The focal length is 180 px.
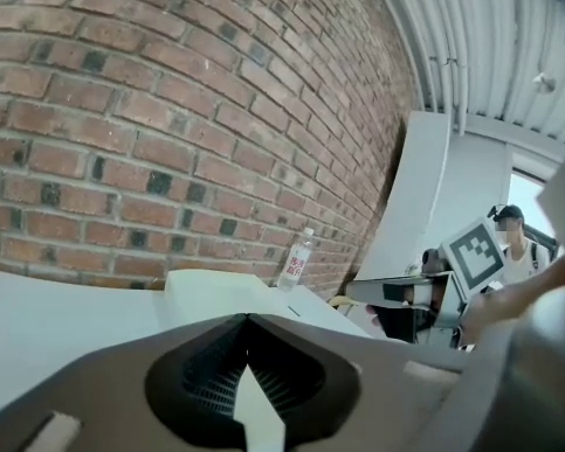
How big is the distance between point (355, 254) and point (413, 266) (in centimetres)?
35.7

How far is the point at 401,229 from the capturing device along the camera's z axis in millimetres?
964

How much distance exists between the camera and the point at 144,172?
0.251 meters

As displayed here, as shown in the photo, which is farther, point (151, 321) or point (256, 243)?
point (256, 243)

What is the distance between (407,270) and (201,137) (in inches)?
45.41

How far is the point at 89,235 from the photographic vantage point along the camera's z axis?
20.5cm

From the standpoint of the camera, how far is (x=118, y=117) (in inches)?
7.44

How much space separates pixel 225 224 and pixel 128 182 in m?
0.230

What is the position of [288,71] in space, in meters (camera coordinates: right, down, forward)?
(0.031, -0.397, 0.378)

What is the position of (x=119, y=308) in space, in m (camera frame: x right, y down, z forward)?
(-0.294, 0.156, 0.222)

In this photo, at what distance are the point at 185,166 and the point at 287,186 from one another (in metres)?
0.287

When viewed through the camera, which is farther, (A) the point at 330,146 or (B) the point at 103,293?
(A) the point at 330,146

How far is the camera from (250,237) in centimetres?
47.7

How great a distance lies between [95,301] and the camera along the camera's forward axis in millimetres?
197

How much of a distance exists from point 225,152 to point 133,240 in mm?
263

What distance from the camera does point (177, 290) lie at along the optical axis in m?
0.288

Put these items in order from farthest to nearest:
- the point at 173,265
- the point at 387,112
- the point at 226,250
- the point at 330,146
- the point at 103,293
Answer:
1. the point at 387,112
2. the point at 330,146
3. the point at 226,250
4. the point at 173,265
5. the point at 103,293

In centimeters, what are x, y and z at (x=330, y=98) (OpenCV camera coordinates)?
(16.9, -41.2, 51.1)

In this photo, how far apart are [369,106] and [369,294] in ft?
2.779

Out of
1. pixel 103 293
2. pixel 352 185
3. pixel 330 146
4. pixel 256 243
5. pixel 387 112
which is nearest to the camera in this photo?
pixel 103 293

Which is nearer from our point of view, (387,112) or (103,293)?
(103,293)

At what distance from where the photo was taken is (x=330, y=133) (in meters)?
0.563

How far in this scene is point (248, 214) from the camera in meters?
0.445
